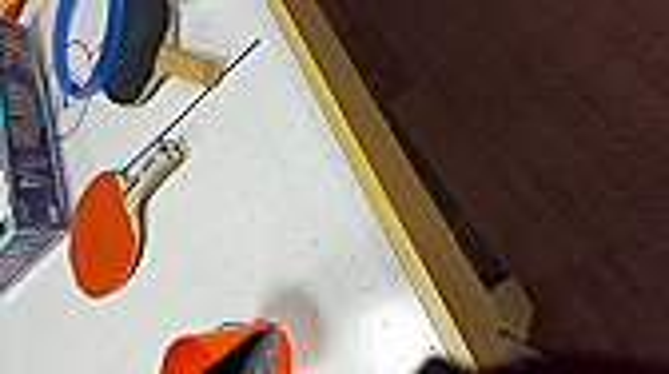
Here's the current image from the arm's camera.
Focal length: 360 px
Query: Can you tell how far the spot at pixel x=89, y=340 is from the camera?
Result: Approx. 457mm
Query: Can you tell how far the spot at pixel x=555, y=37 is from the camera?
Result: Approx. 896mm
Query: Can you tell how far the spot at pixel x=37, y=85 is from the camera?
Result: Approx. 579mm
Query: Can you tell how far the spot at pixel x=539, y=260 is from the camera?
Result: Approx. 869mm
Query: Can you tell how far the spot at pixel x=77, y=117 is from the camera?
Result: Approx. 531mm
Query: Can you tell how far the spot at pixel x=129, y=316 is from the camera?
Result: Approx. 420mm
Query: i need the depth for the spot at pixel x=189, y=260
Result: Approx. 375mm
